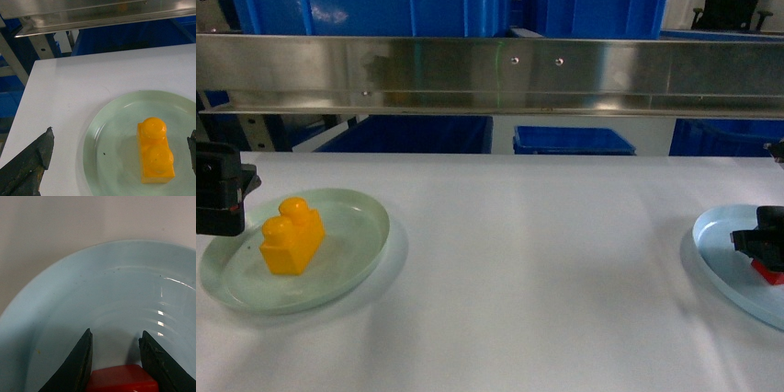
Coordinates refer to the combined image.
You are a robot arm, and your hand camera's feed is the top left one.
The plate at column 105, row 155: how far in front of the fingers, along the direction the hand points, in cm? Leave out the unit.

7.7

